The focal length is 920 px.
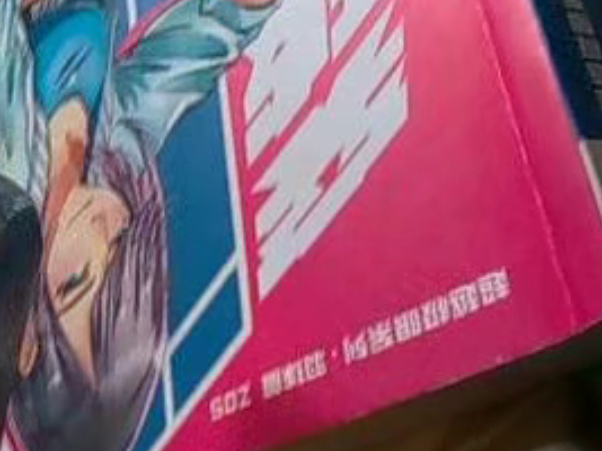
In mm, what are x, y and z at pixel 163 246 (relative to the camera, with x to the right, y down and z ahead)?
(-21, 3, 133)

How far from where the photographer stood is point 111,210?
14.6 centimetres

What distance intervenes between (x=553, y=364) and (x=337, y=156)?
0.118 feet

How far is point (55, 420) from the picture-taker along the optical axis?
14.6 centimetres

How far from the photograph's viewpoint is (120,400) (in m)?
0.134

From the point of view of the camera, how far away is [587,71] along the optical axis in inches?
3.27

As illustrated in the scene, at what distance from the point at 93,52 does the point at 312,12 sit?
0.060 metres

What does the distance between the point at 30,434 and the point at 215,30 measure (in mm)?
73

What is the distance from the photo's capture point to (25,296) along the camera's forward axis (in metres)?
0.096

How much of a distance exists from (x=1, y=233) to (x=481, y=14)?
52 millimetres

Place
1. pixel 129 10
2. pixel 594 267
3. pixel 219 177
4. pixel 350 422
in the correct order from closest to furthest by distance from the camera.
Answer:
pixel 594 267 → pixel 350 422 → pixel 219 177 → pixel 129 10

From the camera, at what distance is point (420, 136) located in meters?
0.094

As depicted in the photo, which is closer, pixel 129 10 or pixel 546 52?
pixel 546 52

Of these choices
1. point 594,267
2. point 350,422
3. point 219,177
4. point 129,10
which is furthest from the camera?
point 129,10

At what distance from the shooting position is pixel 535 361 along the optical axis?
3.29 inches

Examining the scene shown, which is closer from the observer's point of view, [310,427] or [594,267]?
[594,267]

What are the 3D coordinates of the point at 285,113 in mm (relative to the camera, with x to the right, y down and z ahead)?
(-2, -14, 117)

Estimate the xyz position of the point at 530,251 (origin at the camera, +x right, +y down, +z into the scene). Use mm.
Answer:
(21, 2, 81)

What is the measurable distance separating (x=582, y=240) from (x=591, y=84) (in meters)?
0.016

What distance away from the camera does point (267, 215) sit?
0.116 meters

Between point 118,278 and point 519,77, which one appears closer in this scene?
point 519,77

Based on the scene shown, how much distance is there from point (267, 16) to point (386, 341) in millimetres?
51

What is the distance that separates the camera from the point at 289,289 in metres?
0.110
